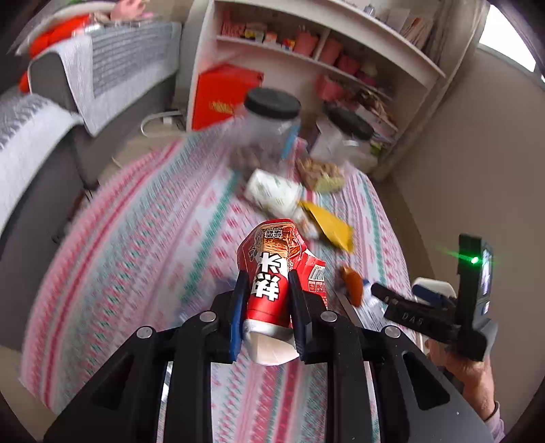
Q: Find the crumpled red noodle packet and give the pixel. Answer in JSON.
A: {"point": [277, 276]}
